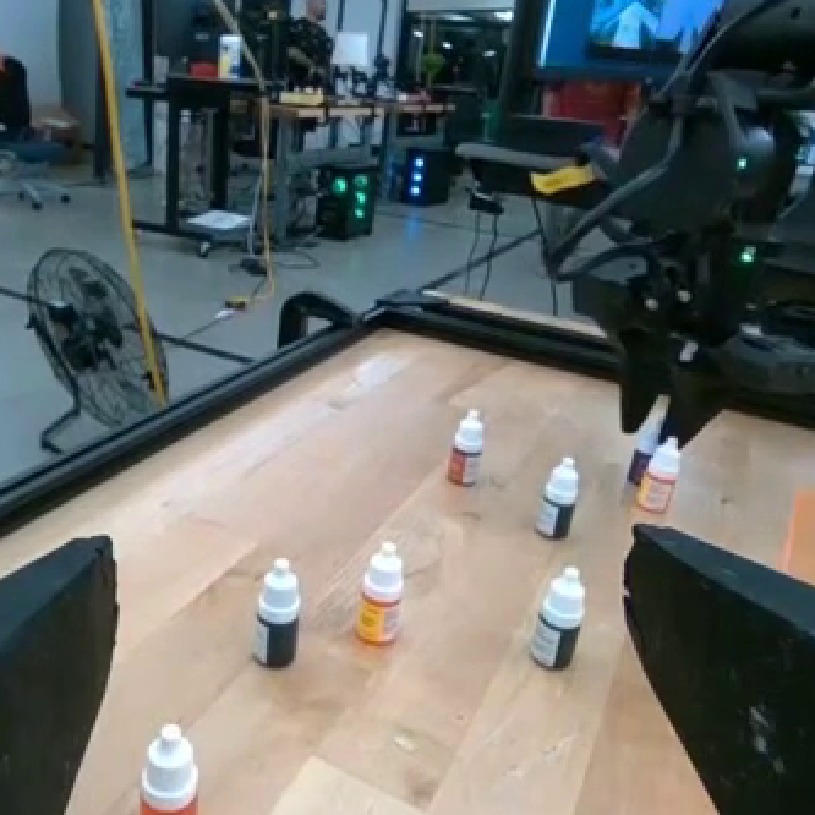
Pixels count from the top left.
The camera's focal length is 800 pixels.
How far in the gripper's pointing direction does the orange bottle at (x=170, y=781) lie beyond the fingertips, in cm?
Roughly 10.0 cm.

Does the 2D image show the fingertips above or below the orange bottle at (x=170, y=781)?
In the 2D image, the fingertips are above the orange bottle at (x=170, y=781).

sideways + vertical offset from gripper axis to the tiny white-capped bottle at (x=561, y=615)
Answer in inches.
The in-plane displacement from the gripper axis to the tiny white-capped bottle at (x=561, y=615) amounts to 4.3 in to the right and 5.9 in down.

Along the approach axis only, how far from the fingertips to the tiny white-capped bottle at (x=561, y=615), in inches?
8.1 in.

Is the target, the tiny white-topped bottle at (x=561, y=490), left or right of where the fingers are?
For the tiny white-topped bottle at (x=561, y=490), it's right.

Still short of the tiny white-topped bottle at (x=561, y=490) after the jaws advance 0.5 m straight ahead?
no

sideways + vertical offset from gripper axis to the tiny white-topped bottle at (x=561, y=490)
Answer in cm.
Shift 14.4 cm to the right and 14.4 cm down.

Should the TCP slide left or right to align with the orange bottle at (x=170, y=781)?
Left, that's it.

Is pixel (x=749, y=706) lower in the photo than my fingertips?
Yes.

